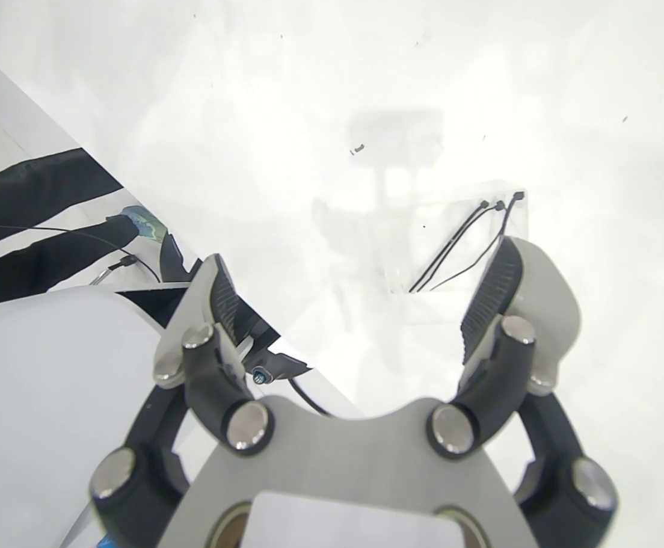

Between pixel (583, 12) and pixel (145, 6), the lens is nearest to pixel (583, 12).
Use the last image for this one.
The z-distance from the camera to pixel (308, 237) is 24.6 centimetres.
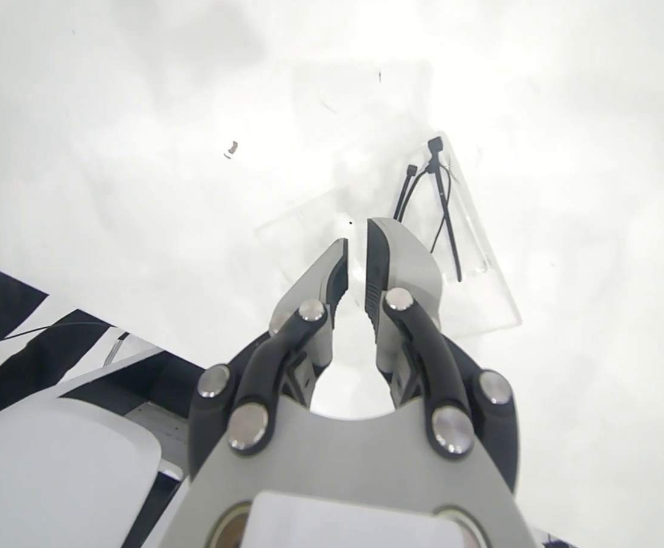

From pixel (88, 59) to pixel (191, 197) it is 8.6 centimetres.
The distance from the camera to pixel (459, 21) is 9.3 centimetres.
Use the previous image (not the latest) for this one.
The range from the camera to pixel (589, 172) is 15.3 centimetres.
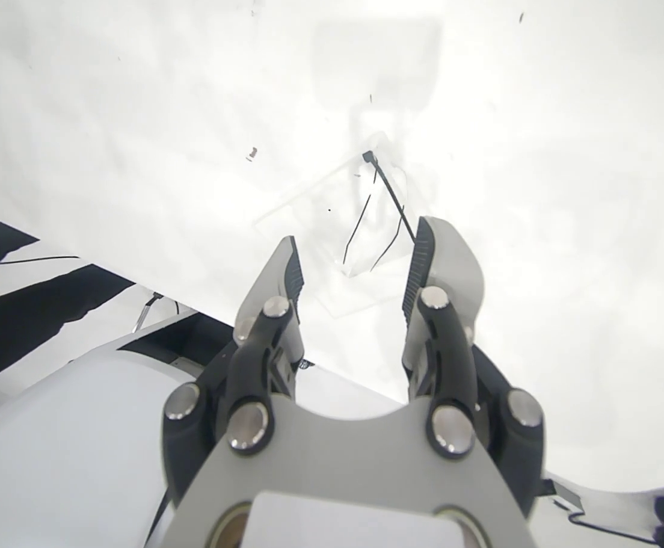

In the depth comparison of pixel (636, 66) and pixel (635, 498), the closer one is pixel (636, 66).
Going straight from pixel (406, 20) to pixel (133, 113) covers 19.2 centimetres.
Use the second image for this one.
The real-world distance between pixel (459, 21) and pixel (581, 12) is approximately 4.5 centimetres.
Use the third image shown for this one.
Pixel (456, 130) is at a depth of 13.8 centimetres.
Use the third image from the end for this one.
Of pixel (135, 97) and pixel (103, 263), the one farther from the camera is pixel (103, 263).
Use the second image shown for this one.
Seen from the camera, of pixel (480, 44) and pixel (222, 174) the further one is pixel (222, 174).
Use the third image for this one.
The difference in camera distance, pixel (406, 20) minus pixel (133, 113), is -7.3 centimetres.
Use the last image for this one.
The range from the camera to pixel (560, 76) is 11.1 centimetres.
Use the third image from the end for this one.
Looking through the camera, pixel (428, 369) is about 26.5 centimetres away.
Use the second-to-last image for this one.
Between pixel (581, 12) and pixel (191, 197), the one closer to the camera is pixel (581, 12).
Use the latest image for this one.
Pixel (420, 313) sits 8.3 centimetres from the camera.
